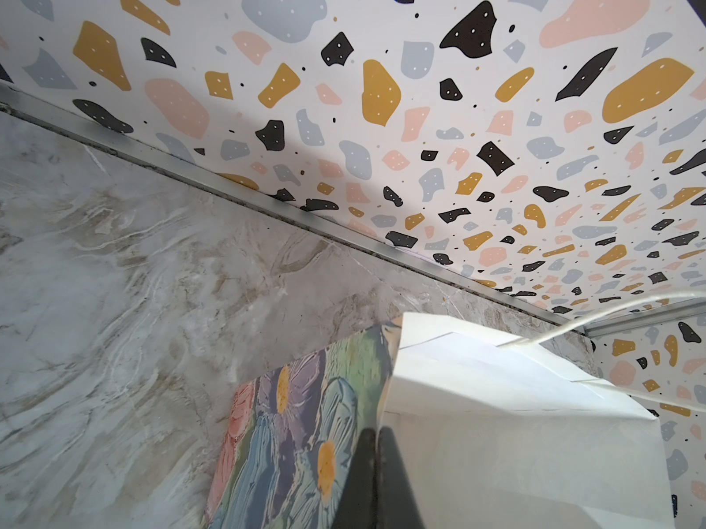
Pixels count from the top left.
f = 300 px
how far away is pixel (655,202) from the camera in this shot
388 millimeters
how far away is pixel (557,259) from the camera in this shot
524 millimeters
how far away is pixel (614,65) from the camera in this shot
258 millimeters
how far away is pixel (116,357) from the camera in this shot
274 millimeters
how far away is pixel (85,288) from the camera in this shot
284 millimeters
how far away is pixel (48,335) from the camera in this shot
260 millimeters
